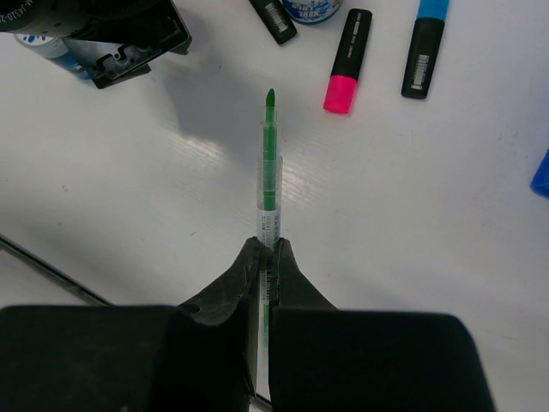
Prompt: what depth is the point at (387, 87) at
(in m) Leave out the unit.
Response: 0.330

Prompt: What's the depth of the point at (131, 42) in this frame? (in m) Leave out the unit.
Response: 0.253

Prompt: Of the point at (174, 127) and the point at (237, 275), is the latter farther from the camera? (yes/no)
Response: no

